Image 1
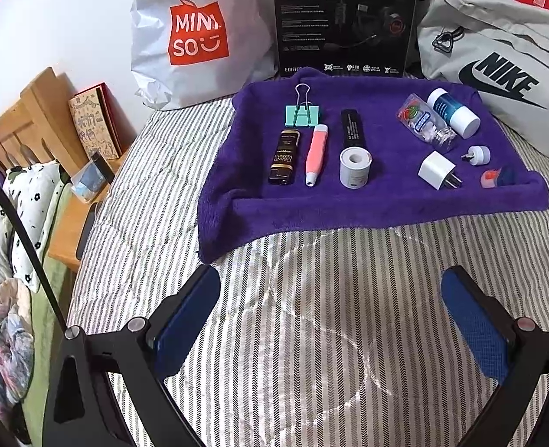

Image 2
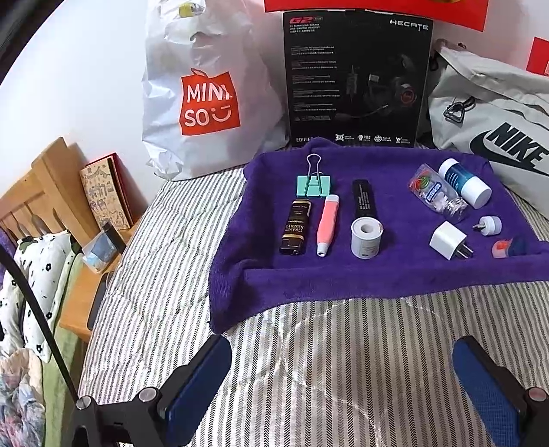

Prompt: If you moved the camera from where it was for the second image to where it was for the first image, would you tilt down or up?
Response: down

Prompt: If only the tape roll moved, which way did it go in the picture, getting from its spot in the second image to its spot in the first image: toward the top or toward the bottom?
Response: toward the top

